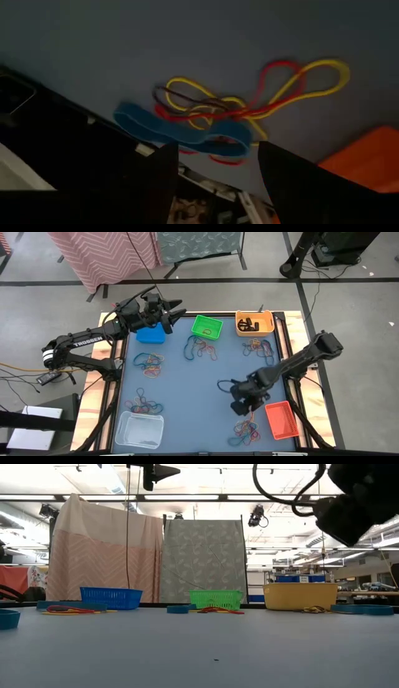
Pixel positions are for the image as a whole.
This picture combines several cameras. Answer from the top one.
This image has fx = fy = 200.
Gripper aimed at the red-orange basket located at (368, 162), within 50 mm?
No.
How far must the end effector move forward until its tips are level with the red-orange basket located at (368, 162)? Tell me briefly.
22 mm.
